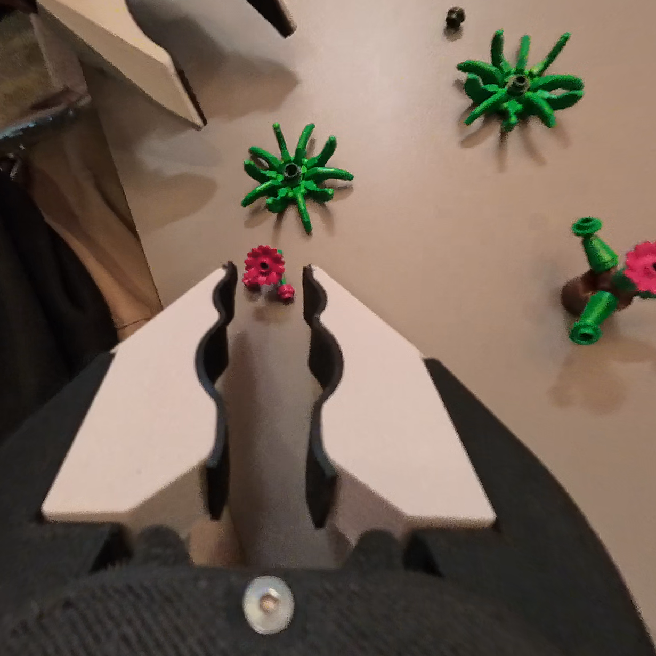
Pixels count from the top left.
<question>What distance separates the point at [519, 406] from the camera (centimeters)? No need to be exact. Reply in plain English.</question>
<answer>I'd say 16 centimeters.</answer>
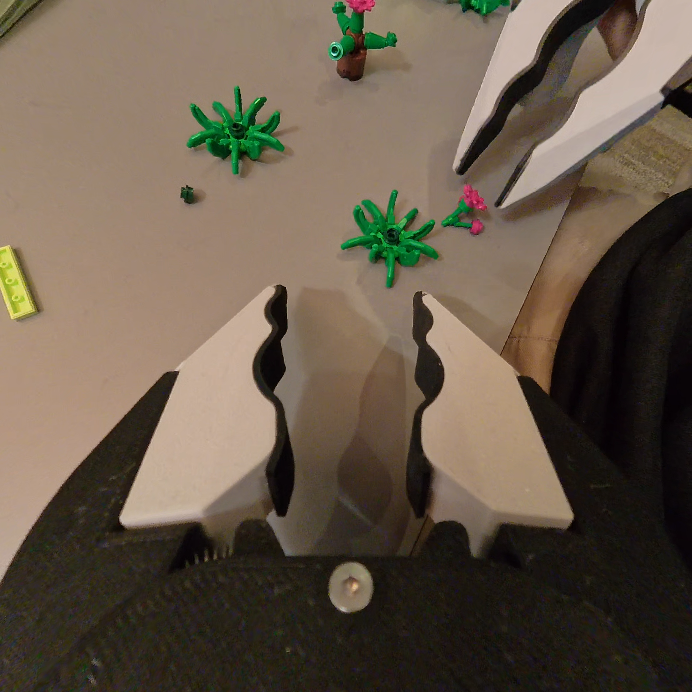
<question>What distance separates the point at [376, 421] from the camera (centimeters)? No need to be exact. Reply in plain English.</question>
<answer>I'd say 16 centimeters.</answer>
